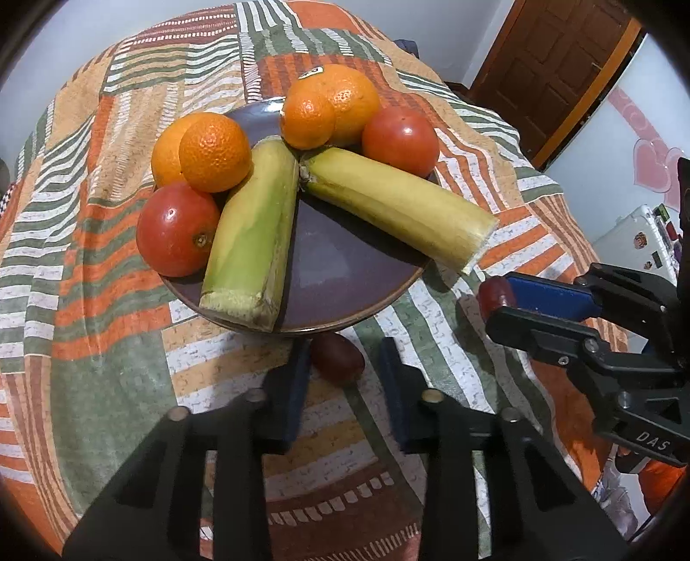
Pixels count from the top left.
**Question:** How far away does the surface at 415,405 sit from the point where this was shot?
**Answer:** Approximately 7.5 centimetres.

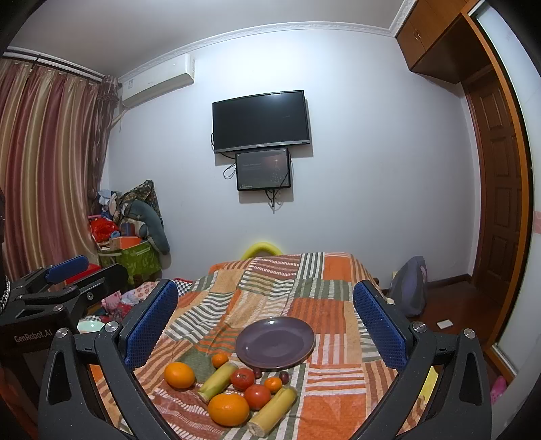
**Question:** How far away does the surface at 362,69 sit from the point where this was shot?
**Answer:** Approximately 123.3 centimetres.

